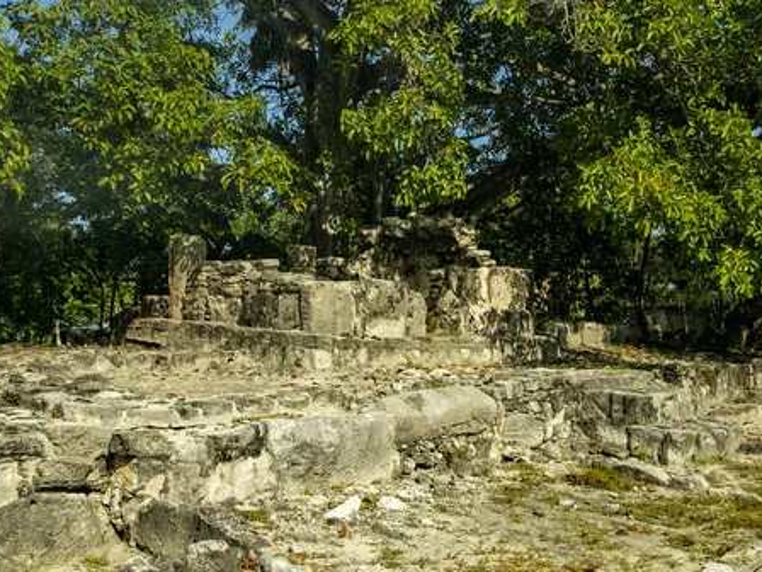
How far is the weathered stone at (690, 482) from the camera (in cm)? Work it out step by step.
Opposite edges: (669, 481), (710, 485)
Real size: about 30.6 cm
Apparent size = sqrt((710 - 669)^2 + (485 - 481)^2) = 41 px
Focal length: about 890 px
Distance from the camera = focal length * real size / apparent size = 890 * 30.6 / 41 = 664.2 cm
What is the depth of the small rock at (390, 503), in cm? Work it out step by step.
Opposite edges: (377, 503), (408, 506)
Real size: about 20.0 cm
Apparent size = sqrt((408 - 377)^2 + (506 - 503)^2) = 31 px
Distance from the camera = focal length * real size / apparent size = 890 * 20.0 / 31 = 574.2 cm
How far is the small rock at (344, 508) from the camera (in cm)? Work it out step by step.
Opposite edges: (325, 520), (360, 497)
Real size: about 26.0 cm
Apparent size = sqrt((360 - 325)^2 + (520 - 497)^2) = 42 px
Distance from the camera = focal length * real size / apparent size = 890 * 26.0 / 42 = 551.0 cm
